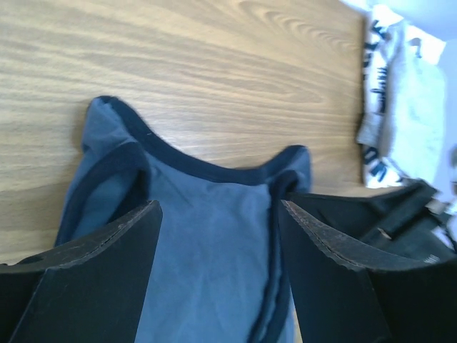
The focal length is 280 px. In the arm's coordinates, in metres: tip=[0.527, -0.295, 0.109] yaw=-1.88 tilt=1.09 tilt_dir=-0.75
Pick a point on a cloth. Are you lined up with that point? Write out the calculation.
Cloth: at (218, 287)
Where the gripper would land if lowered vertically: (153, 200)
Gap right in the image ≈ 0.065 m
Gap up in the image ≈ -0.083 m
Image right, in the arm's axes = (cos(yaw), sin(yaw)) = (cos(-1.88), sin(-1.88)) = (-0.304, -0.953)
Image up, in the arm's axes = (-sin(yaw), cos(yaw)) = (0.953, -0.304)
Move = gap right * image right + gap up * image up = 0.065 * (-0.304, -0.953) + (-0.083) * (0.953, -0.304) = (-0.099, -0.037) m
New position = tip + move = (0.527, -0.295) + (-0.099, -0.037) = (0.428, -0.332) m
Length of the move = sqrt((-0.099)^2 + (-0.037)^2) = 0.106 m
Lined up (within 0.02 m)? 0.106 >= 0.02, so no
